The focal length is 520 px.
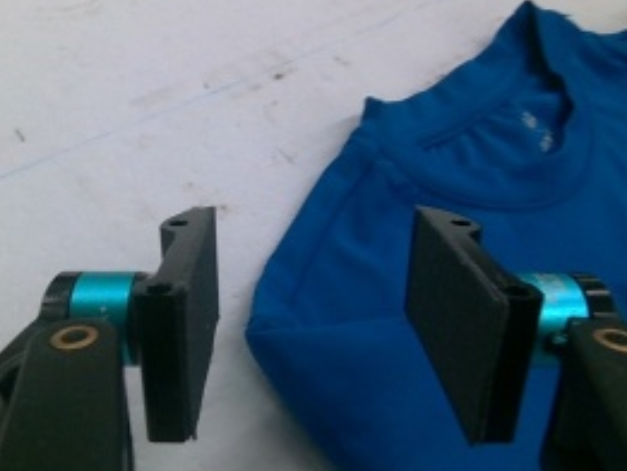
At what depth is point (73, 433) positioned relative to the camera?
0.051m

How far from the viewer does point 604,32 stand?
310mm

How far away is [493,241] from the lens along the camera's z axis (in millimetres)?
180

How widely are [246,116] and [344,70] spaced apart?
5.5cm

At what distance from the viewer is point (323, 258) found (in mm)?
155

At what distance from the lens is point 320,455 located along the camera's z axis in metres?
0.124

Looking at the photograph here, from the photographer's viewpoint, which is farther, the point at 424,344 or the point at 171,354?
the point at 424,344

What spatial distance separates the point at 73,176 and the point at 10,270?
3.4 centimetres

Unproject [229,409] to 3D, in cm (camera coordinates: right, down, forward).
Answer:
(-2.0, 4.2, 12.4)

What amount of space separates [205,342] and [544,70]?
22.6 centimetres

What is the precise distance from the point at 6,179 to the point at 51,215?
1.8 centimetres

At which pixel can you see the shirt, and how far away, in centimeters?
[503, 198], 19.0 centimeters

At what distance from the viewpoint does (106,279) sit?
8.0cm

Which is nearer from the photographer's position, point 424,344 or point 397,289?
point 424,344

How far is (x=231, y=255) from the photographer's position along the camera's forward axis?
149 mm

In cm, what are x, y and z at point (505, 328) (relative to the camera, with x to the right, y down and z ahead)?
(2.7, 1.3, 7.6)

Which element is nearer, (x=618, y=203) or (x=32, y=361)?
(x=32, y=361)

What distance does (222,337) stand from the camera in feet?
0.438
